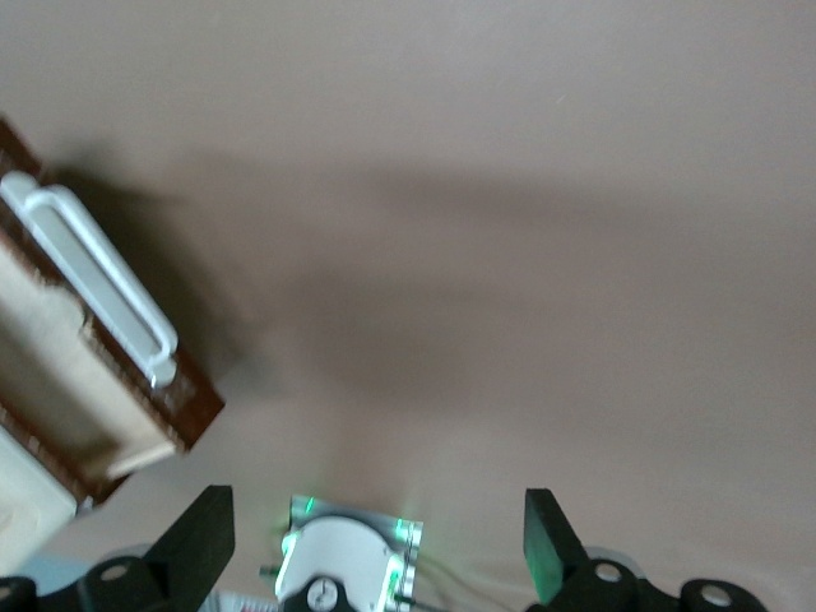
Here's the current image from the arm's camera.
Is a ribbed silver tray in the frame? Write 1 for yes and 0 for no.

0

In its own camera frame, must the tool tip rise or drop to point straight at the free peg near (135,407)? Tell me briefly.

I can't find the free peg in this picture.

